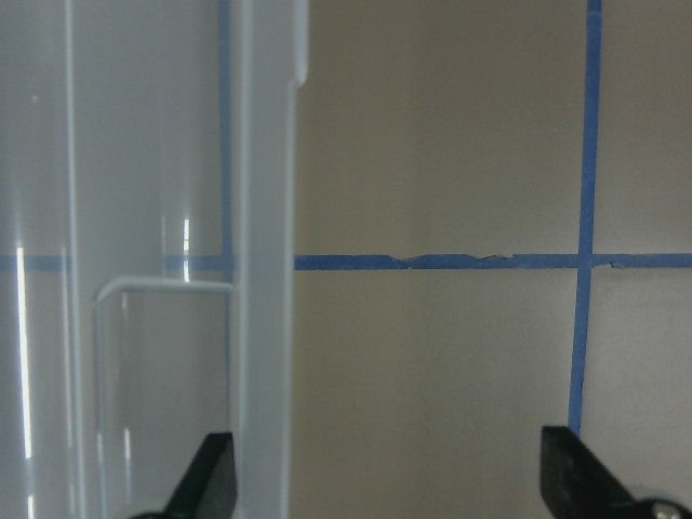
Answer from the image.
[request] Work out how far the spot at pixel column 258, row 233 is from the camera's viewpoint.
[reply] 321 mm
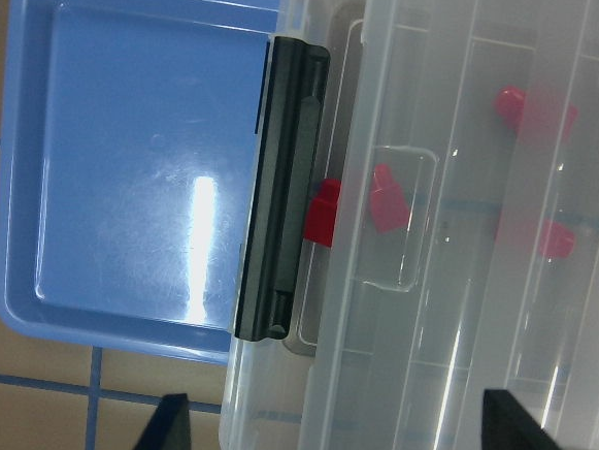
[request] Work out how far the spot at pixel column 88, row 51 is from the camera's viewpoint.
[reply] 439 mm
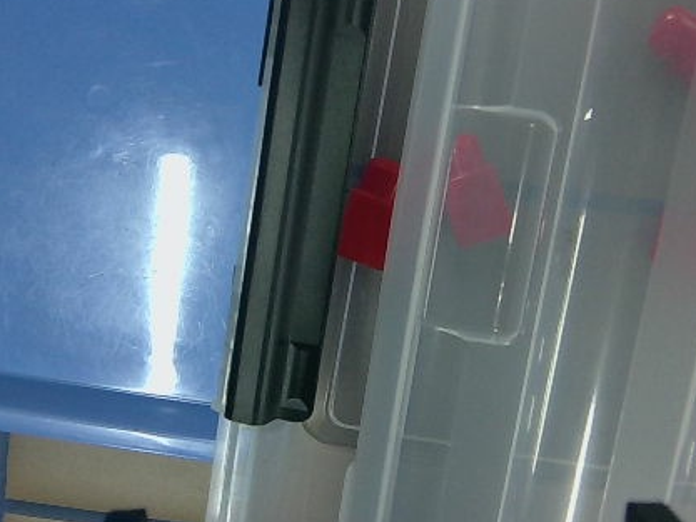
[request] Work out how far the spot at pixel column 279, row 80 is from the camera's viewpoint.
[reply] 271 mm
